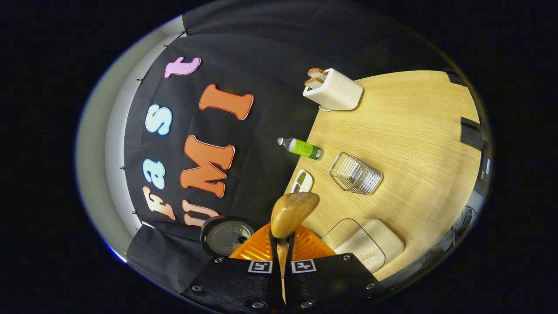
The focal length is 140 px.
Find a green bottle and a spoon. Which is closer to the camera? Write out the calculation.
Green bottle: pixel (301, 147), depth ≈ 52.5 cm
Spoon: pixel (291, 213), depth ≈ 9.8 cm
Compare the depths: 9.8 < 52.5
Closer to the camera: spoon
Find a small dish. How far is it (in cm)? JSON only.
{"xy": [301, 181], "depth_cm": 66.7}
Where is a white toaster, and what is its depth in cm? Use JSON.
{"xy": [335, 90], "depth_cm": 35.9}
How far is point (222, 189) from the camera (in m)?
0.767
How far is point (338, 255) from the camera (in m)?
0.065
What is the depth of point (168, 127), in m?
0.598
